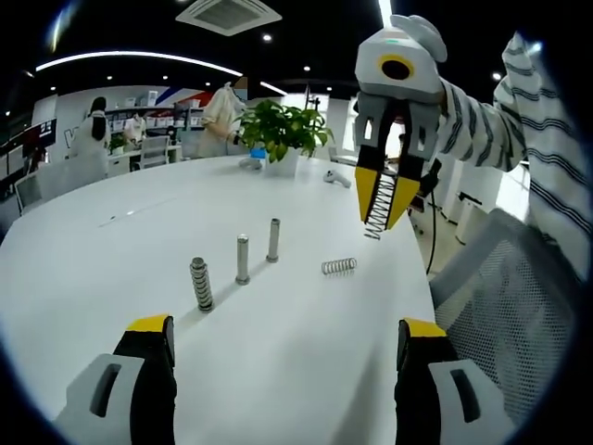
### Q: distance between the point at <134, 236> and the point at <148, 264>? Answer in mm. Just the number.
99

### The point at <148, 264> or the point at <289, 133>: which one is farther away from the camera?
point at <289, 133>

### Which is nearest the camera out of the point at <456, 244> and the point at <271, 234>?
point at <271, 234>

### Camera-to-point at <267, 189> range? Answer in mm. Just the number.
593

